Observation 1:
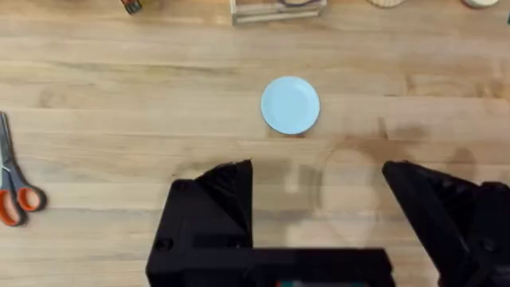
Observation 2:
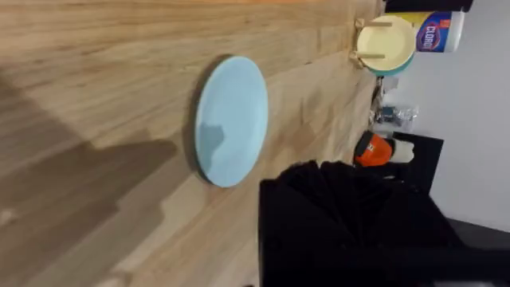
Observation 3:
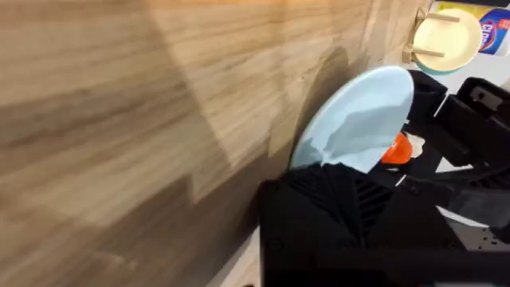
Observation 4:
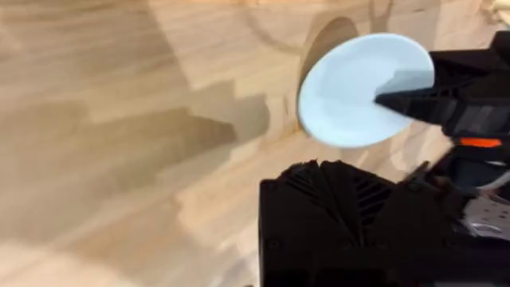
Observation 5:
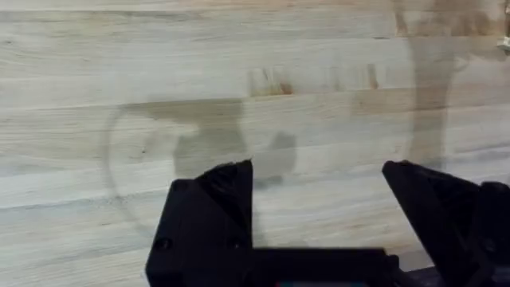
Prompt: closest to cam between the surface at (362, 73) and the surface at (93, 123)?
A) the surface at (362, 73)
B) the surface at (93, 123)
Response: B)

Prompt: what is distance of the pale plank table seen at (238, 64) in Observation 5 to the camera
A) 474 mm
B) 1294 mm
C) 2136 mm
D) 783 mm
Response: A)

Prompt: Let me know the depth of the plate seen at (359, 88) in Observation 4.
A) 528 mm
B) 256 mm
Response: B)

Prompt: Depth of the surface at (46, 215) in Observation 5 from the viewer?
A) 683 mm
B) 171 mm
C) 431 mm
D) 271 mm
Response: C)

